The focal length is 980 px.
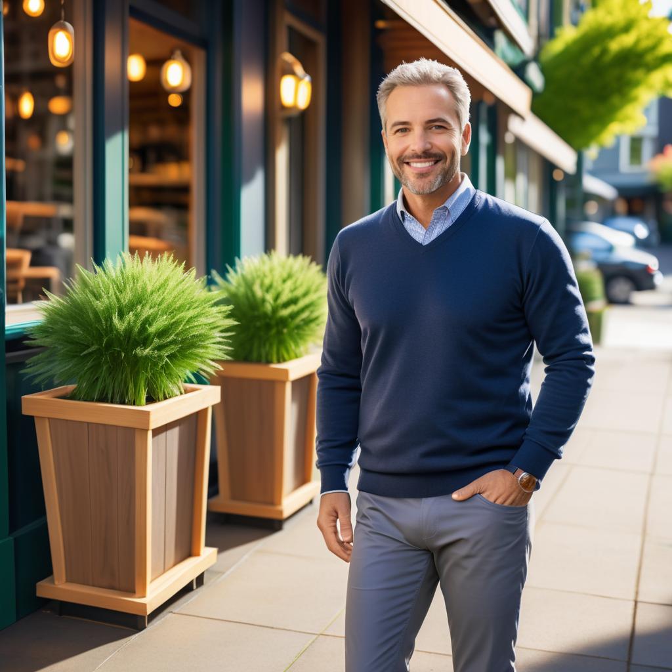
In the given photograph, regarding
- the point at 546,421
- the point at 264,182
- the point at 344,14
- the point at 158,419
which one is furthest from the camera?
the point at 344,14

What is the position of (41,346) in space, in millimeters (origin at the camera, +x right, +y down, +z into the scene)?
(-1263, 46, 4191)

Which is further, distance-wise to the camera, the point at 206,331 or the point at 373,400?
the point at 206,331

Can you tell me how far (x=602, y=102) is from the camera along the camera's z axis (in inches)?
561

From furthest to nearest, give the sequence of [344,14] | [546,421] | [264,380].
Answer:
[344,14] → [264,380] → [546,421]

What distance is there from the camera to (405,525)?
2.37m

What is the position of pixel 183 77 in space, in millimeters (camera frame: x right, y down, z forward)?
(-932, -1578, 5980)

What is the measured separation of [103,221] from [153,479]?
1473 millimetres

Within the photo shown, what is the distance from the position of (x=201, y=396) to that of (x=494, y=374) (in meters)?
2.02

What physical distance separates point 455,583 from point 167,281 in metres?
2.07

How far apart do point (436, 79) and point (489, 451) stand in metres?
0.90

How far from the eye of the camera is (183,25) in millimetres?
5586

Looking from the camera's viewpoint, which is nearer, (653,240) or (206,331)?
(206,331)

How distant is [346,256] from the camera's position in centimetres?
253

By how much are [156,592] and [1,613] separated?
615mm

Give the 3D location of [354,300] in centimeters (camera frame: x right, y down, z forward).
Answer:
(5, -9, 247)

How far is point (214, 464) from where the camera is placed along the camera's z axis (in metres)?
5.82

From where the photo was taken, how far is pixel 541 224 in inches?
92.3

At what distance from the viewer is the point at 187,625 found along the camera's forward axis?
12.9 ft

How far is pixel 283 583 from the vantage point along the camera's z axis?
4457 millimetres

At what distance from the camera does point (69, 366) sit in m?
3.84

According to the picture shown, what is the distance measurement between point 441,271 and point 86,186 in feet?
9.47

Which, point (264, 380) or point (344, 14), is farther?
point (344, 14)
